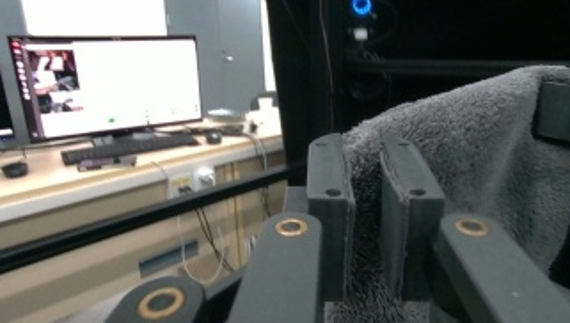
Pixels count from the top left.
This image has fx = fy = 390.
What's the depth to the spot at pixel (205,236)?
1.48 m
How far apart, point to point, are the towel located at (476,153) and the spot at pixel (34,78)?
1.55 m
What is the Euclidean distance between the spot at pixel (441,41) and the spot at pixel (267,121)?
0.90 m
Let me know the depth of the towel located at (476,153).
0.15 m
Which one is more in the foreground, the spot at pixel (441,41) or the spot at pixel (34,78)?
The spot at pixel (441,41)
For this image, is the spot at pixel (105,25) less than 2 m away from the camera? Answer yes or no.
No
So how far away from us is the spot at pixel (11,78) in this picture?
1.36 m
